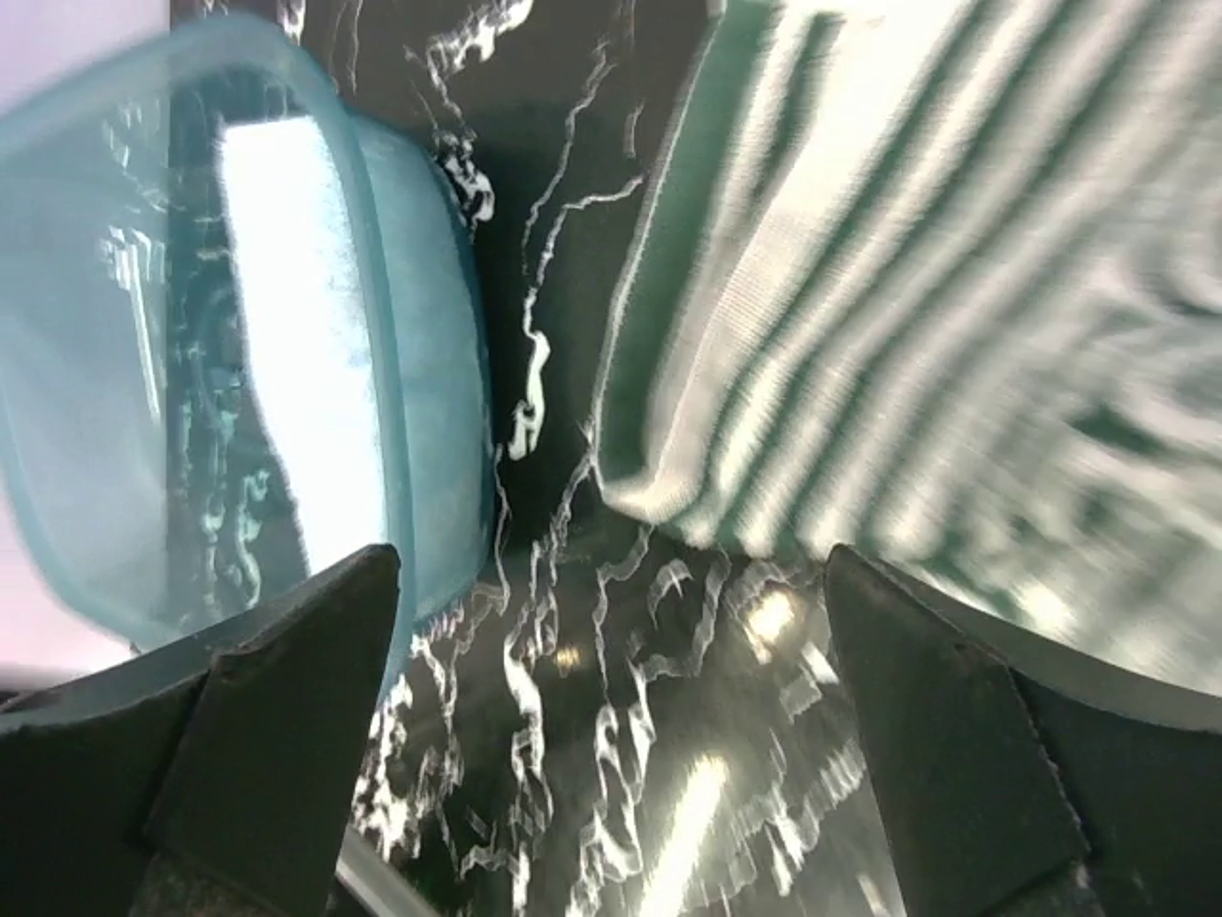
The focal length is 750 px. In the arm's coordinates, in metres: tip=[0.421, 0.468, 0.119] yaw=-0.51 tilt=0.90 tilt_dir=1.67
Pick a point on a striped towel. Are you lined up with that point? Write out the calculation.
Striped towel: at (1012, 172)
Going straight down, the gripper lands at: (808, 482)
Error right in the image: about 0.053 m
Error up in the image: about 0.083 m
Image right, in the arm's axes = (cos(yaw), sin(yaw)) = (cos(-0.51), sin(-0.51)) = (0.873, -0.488)
Image up, in the arm's axes = (-sin(yaw), cos(yaw)) = (0.488, 0.873)
Move = error right * image right + error up * image up = 0.053 * (0.873, -0.488) + 0.083 * (0.488, 0.873) = (0.087, 0.047) m
Target = tip + move = (0.421, 0.468) + (0.087, 0.047) = (0.508, 0.515) m
Distance to move = sqrt(0.087^2 + 0.047^2) = 0.099 m
Lined up (within 0.02 m)? 0.099 >= 0.02, so no
